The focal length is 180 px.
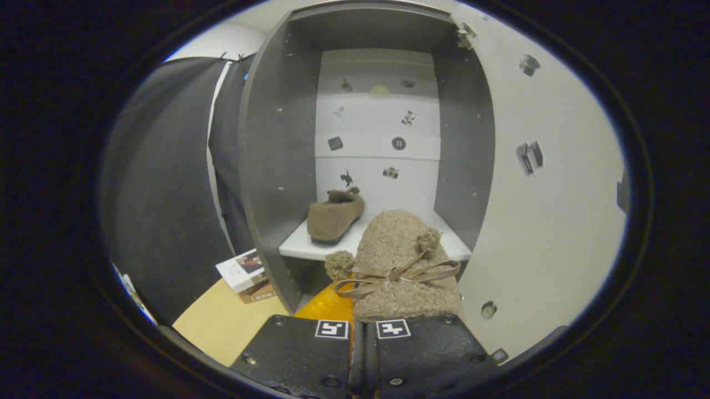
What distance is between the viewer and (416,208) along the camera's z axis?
49.2 centimetres

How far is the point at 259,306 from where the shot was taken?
425 mm

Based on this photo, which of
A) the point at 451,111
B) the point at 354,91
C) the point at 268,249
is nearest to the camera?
the point at 268,249

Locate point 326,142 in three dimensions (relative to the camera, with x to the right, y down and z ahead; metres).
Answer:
(-0.090, -0.184, 0.456)

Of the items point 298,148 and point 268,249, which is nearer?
point 268,249

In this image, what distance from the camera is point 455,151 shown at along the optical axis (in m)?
0.346

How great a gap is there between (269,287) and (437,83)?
0.919 meters

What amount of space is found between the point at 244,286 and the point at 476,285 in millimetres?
606

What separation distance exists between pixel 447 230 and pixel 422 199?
0.490 ft

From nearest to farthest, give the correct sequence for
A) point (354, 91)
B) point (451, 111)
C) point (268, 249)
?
point (268, 249) < point (451, 111) < point (354, 91)

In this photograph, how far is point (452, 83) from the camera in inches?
11.00

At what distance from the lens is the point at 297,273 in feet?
1.192

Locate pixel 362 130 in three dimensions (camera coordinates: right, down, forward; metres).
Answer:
(0.006, -0.217, 0.440)

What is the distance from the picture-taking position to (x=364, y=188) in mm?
487

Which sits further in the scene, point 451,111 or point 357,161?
point 357,161

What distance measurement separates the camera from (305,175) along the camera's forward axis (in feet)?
1.356

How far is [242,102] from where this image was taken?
16.8cm

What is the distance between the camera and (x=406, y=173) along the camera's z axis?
46.5 cm

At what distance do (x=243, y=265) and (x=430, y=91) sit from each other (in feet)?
2.846

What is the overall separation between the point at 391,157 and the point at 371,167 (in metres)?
0.062

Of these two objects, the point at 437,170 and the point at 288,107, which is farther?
the point at 437,170

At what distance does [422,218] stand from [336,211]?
0.251m

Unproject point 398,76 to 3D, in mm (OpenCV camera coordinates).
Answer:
(111, -418, 383)
